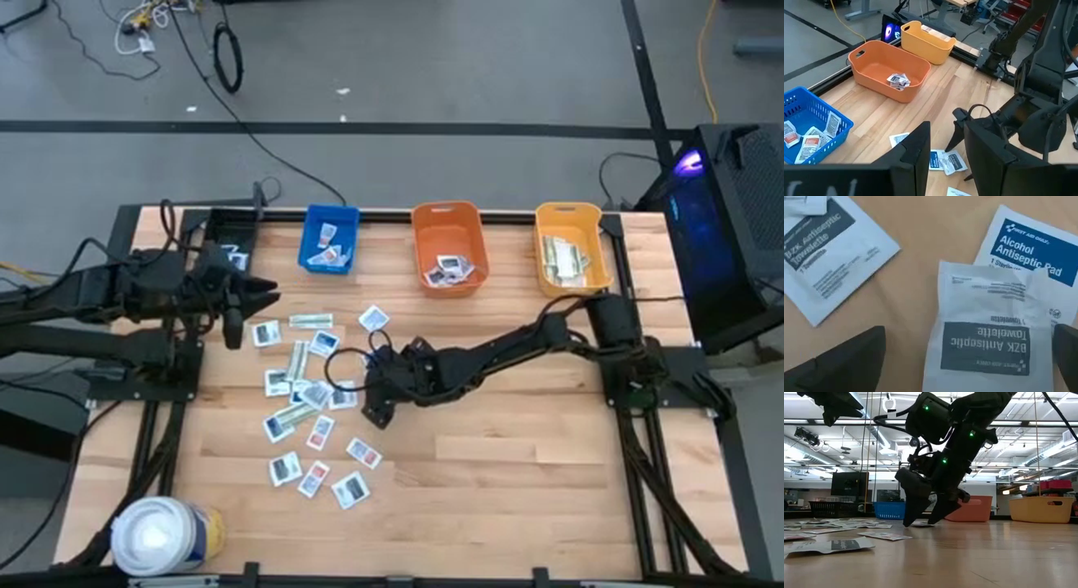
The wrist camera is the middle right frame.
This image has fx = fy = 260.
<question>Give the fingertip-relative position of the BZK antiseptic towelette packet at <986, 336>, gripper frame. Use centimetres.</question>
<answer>0.6 cm to the right, 0.1 cm down, 0.1 cm forward.</answer>
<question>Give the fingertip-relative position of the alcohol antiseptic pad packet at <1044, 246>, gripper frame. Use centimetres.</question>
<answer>3.5 cm to the right, 3.3 cm up, 2.4 cm forward.</answer>
